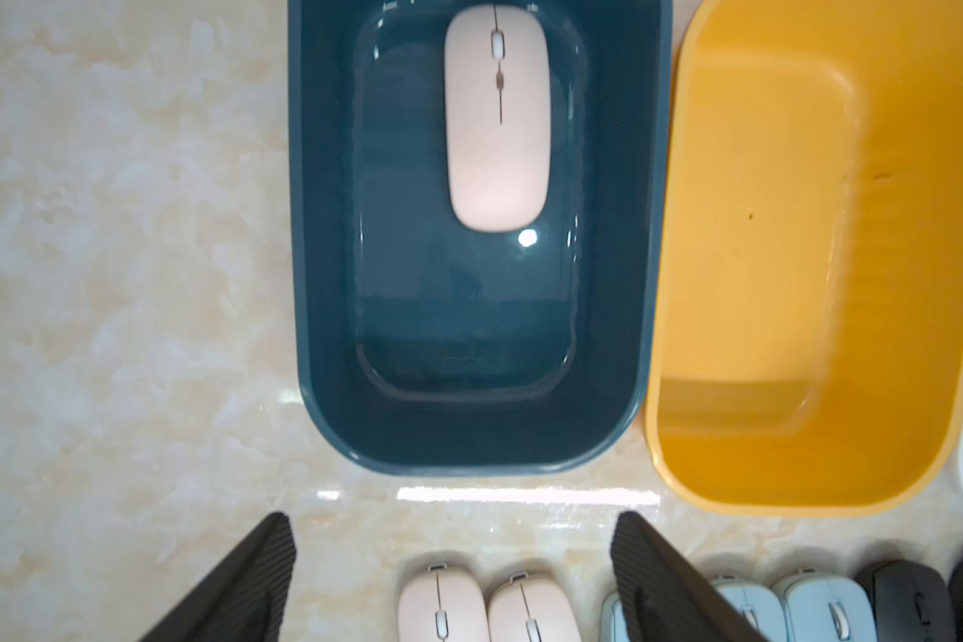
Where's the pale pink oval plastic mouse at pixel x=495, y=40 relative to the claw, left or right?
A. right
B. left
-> A
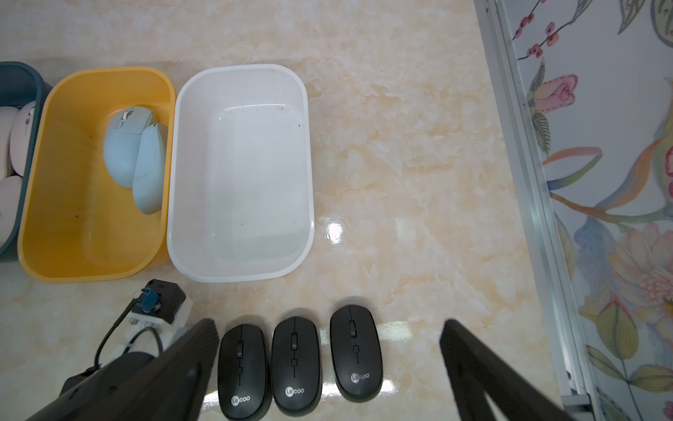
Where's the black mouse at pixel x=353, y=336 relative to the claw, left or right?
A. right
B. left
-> A
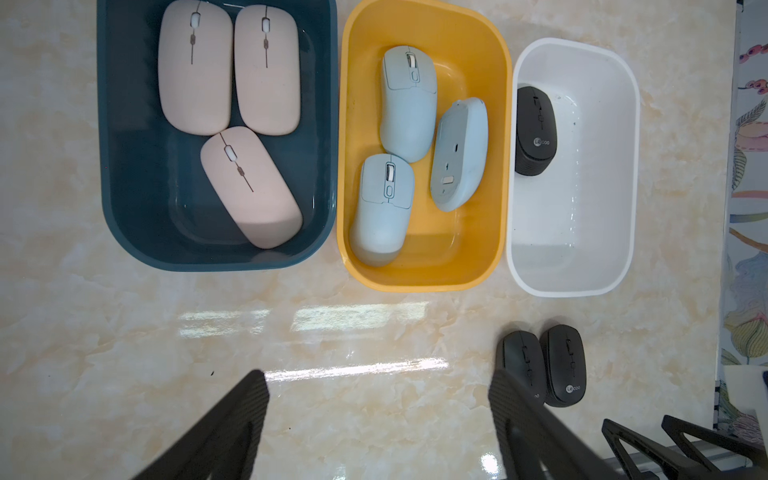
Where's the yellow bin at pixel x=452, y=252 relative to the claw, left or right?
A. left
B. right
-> B
